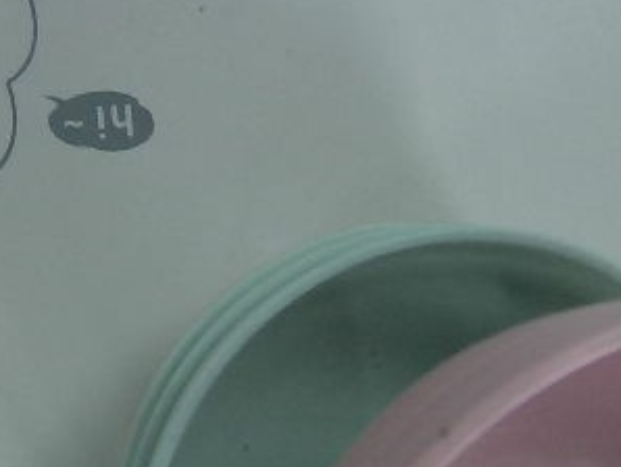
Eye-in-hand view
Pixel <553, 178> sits 30 cm from the camera.
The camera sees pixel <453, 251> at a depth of 23 cm.
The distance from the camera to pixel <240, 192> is 27 cm.
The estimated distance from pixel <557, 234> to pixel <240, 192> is 10 cm.
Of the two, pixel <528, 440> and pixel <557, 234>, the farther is pixel <557, 234>.
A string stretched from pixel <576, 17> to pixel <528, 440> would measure 14 cm.
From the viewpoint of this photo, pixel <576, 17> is 30 cm away.
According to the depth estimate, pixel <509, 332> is 18 cm from the camera.
